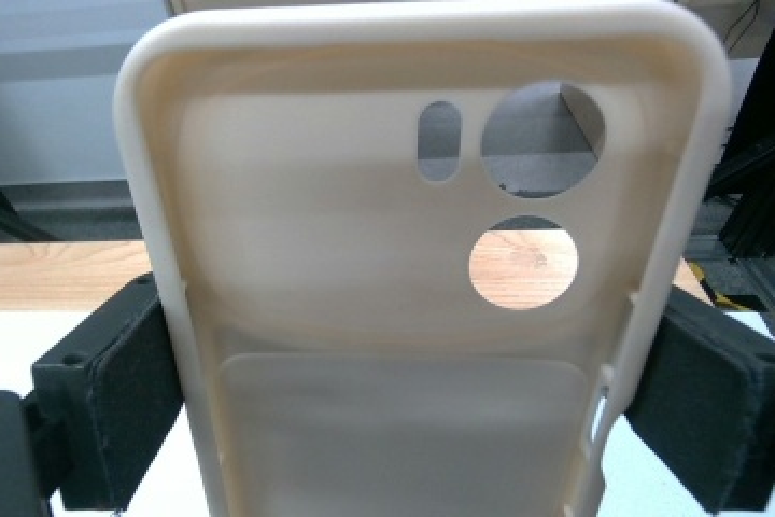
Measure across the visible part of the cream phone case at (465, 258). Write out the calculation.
True size ≈ 7.7 cm
Edges: (151, 258), (679, 258)
Size in the image = 679 - 151 = 528 px
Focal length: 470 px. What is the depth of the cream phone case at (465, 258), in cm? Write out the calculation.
Depth = focal length × true size / size in the image = 470 × 7.7 / 528 = 6.9 cm
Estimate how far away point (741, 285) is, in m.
1.059
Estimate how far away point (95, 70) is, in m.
1.285
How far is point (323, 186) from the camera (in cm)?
6.8
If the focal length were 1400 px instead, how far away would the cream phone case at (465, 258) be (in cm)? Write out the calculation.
Depth = focal length × true size / size in the image = 1400 × 7.7 / 528 = 20.4 cm
